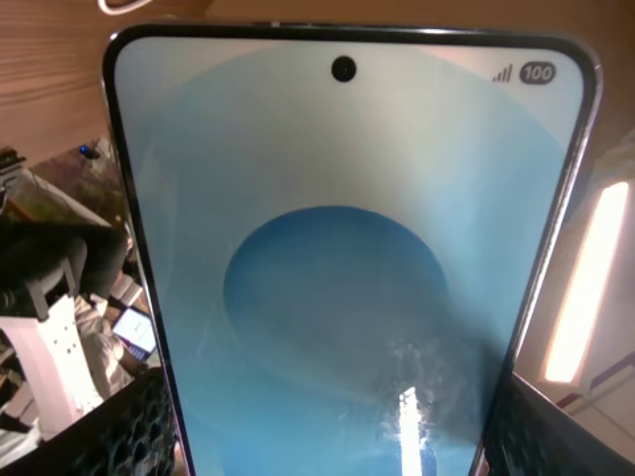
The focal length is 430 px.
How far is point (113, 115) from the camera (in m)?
0.07
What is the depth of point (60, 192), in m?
2.08
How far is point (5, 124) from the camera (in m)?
0.49
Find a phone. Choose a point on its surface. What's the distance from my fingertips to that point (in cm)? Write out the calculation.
Where the fingertips would meet: pixel (327, 391), depth ≈ 9.5 cm
Phone: pixel (349, 156), depth ≈ 6.6 cm
Forward = object depth − fingertip depth = 6.6 − 9.5 = -2.9 cm
Right of the fingertips ≈ 0.4 cm
Down from the fingertips ≈ -4.6 cm
Distance = √(forward² + right² + down²) = √((-2.9)² + 0.4² + (-4.6)²) = 5.5 cm
